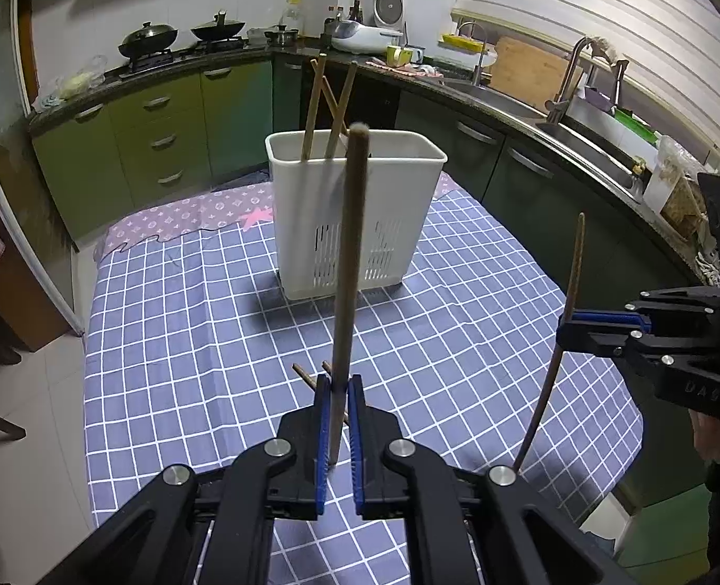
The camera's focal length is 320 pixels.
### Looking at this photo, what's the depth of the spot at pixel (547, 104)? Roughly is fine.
86 cm.

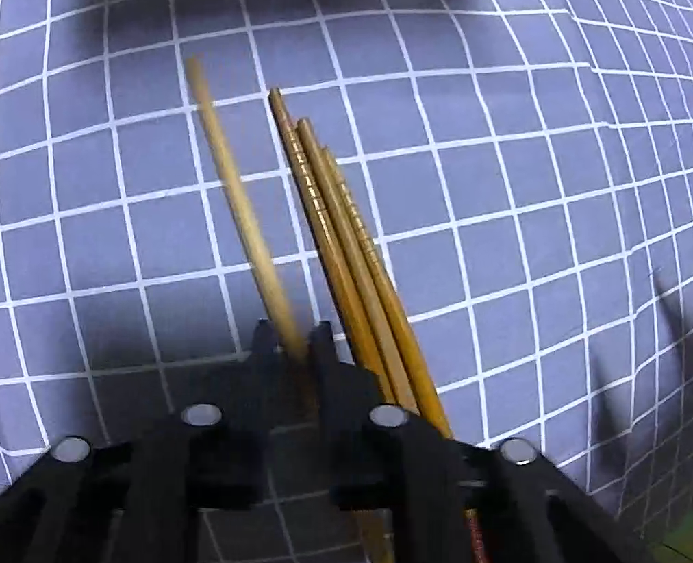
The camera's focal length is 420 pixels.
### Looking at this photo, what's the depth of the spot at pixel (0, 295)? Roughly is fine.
11 cm.

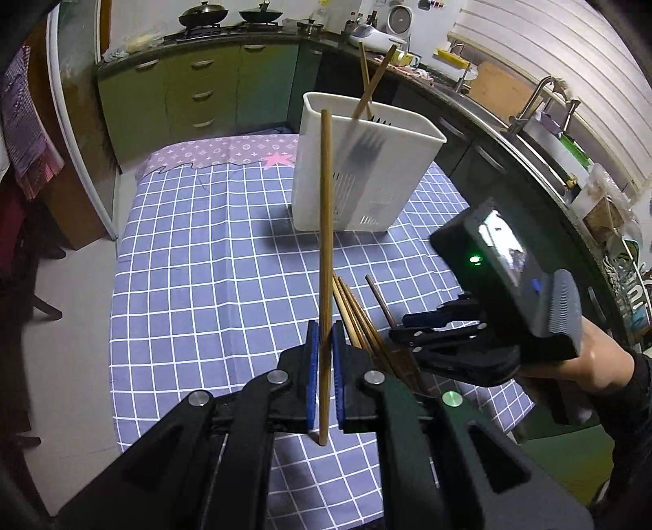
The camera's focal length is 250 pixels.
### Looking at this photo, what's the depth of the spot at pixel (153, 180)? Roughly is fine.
31 cm.

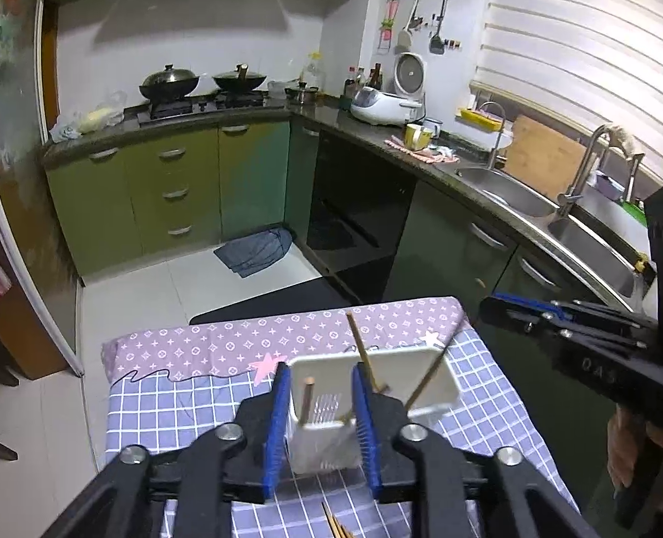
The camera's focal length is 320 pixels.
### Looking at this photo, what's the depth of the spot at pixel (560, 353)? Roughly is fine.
12 cm.

